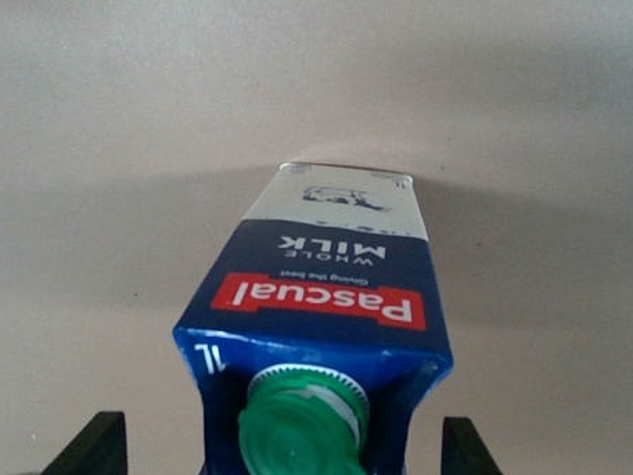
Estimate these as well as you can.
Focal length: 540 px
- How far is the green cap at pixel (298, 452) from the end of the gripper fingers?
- The straight-line distance between the gripper tips and the green cap at pixel (298, 452) is 0.046 m.
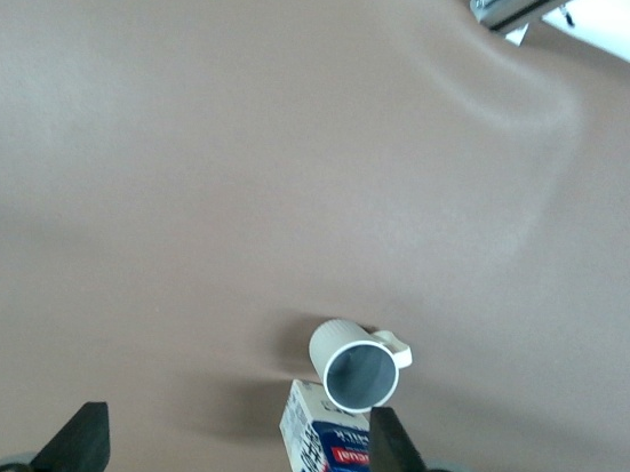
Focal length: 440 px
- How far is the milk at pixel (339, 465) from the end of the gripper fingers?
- The straight-line distance between the gripper tips and the milk at pixel (339, 465) is 0.280 m.
